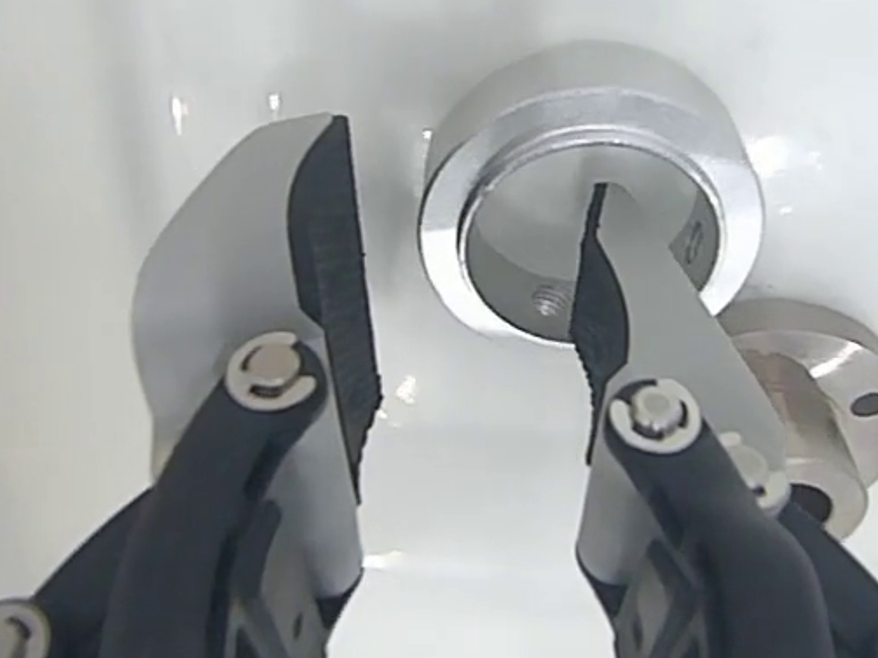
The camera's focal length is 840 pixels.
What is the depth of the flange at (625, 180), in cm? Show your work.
True span ≈ 4.8 cm
Opposite edges: (419, 222), (745, 156)
Span in pixels = sqrt((745 - 419)^2 + (222 - 156)^2) = 333 px
Depth = focal length * true span / span in pixels = 840 * 4.8 / 333 = 12.1 cm
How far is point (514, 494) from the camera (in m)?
0.175
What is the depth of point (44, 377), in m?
0.161
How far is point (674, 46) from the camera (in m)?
0.118
